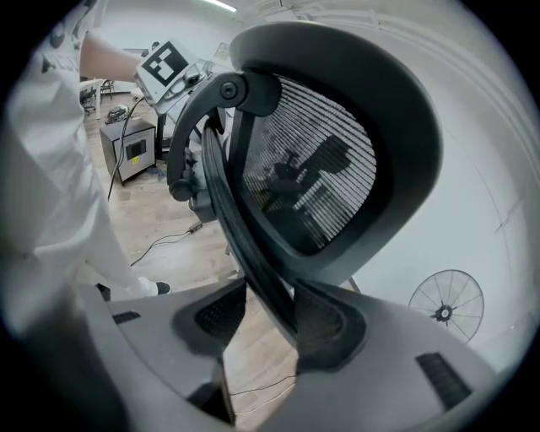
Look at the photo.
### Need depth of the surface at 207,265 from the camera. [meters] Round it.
0.83

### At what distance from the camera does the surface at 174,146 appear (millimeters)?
204

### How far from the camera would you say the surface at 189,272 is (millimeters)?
735

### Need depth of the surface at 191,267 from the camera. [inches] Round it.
30

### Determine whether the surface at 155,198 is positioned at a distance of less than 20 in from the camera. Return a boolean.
false

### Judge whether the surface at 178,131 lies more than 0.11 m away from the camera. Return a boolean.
true

